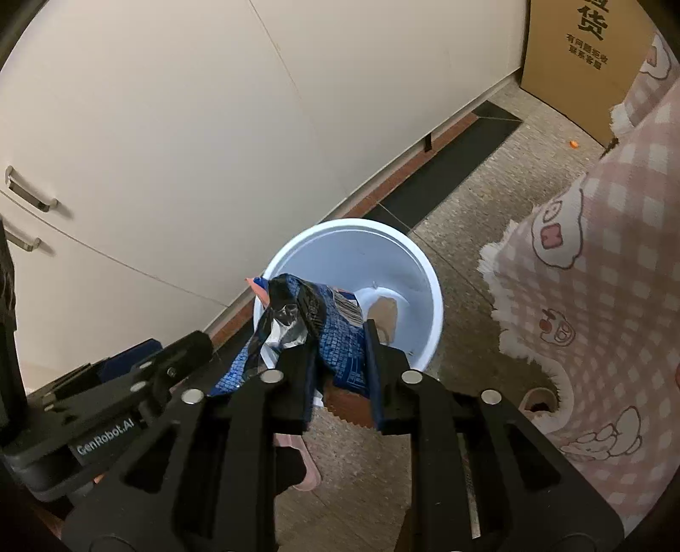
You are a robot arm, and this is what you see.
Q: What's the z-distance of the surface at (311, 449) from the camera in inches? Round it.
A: 19 inches.
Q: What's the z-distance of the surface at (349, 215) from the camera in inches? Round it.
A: 26 inches.
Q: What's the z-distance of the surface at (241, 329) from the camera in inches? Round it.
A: 25 inches.
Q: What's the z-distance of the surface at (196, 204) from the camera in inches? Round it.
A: 14 inches.
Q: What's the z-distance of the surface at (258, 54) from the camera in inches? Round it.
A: 10 inches.
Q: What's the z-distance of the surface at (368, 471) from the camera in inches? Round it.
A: 17 inches.
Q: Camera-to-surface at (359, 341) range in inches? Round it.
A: 5 inches.
